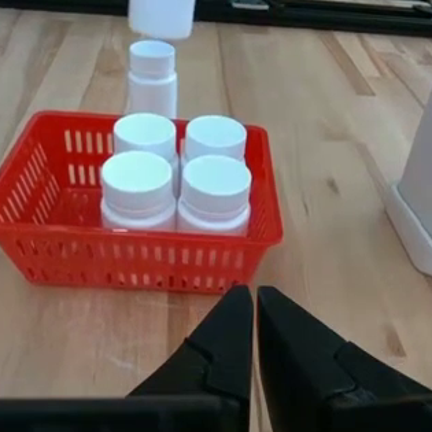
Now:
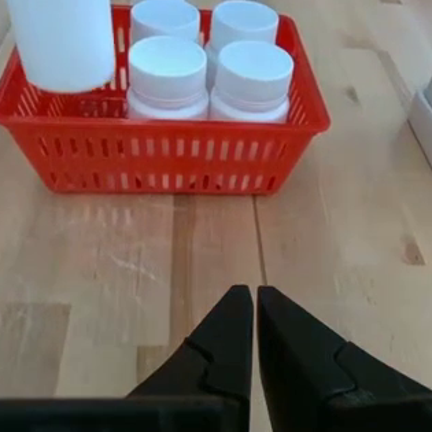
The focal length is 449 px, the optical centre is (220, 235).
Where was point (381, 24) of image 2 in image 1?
[358, 115]
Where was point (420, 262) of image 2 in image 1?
[401, 353]
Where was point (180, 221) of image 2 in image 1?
[174, 319]
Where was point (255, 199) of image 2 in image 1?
hidden
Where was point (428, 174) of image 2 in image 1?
[406, 263]
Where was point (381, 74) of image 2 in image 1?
[359, 165]
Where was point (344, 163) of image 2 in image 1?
[327, 255]
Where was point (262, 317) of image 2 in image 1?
on the gripper
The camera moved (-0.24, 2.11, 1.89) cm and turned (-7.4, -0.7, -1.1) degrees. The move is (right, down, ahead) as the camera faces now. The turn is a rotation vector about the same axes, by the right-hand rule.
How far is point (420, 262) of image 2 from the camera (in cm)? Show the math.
Same point in image 1: (401, 353)
Lens distortion: small
With the camera's turn undone = (401, 353) rotated by (7.4, 0.7, 1.1) degrees = (401, 297)
Shift in y = 297 − 262 = 35 px
Pixels from centre = 297 − 235 = 62 px
Depth = (focal length × move down − pixels from centre × move ahead) ÷ shift = (449 × 2.11 − 62 × 1.89) ÷ 35 = (947.39 − 117.18) ÷ 35 = 830.21 ÷ 35 = 23.7 cm
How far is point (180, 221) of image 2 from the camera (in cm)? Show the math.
Same point in image 1: (174, 319)
Lens distortion: small
With the camera's turn undone = (174, 319) rotated by (7.4, 0.7, 1.1) degrees = (179, 259)
Shift in y = 259 − 221 = 38 px
Pixels from centre = 259 − 235 = 24 px
Depth = (focal length × move down − pixels from centre × move ahead) ÷ shift = (449 × 2.11 − 24 × 1.89) ÷ 38 = (947.39 − 45.36) ÷ 38 = 902.03 ÷ 38 = 23.7 cm
